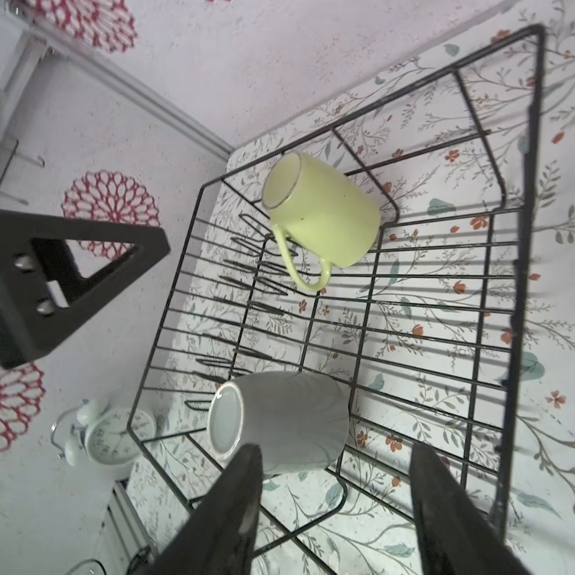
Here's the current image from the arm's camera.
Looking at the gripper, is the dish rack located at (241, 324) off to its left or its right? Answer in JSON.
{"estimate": "left"}
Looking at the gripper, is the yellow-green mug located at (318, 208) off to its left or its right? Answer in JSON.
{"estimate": "left"}
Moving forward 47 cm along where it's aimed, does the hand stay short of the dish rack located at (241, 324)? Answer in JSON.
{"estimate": false}
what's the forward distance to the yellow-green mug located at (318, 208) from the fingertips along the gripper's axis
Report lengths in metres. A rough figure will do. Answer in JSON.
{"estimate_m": 0.23}
